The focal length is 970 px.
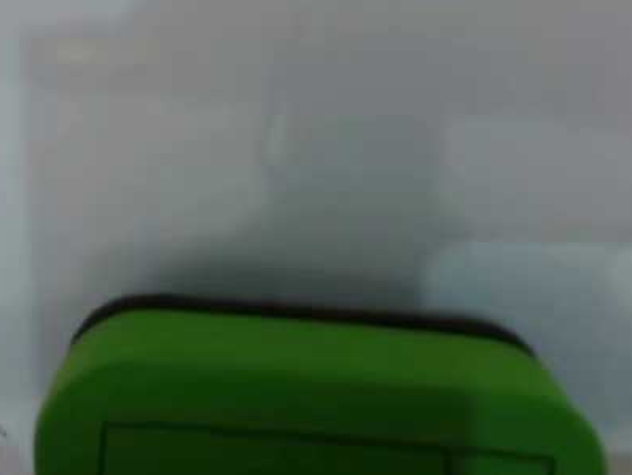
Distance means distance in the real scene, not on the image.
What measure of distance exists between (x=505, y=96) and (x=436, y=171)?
0.038ft

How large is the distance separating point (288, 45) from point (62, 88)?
0.03 meters

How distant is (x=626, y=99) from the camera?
11.5 cm

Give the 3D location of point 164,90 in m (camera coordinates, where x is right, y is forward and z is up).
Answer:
(-0.018, 0.115, 0.017)

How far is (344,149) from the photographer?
11.7 cm

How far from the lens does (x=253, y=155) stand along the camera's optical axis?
0.12 meters

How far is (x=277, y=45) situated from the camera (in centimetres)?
11.3

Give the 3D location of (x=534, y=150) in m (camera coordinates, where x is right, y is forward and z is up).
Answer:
(0.026, 0.117, 0.010)

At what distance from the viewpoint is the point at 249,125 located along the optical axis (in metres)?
0.12

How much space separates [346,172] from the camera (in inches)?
4.63

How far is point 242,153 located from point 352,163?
0.01 metres

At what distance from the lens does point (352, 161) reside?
0.12 m

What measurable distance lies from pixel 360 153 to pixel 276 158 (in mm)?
10

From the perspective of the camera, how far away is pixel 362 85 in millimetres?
115

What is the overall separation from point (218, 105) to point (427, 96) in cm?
2.4

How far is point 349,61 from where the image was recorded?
0.11m

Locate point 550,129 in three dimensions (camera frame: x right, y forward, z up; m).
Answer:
(0.027, 0.116, 0.012)
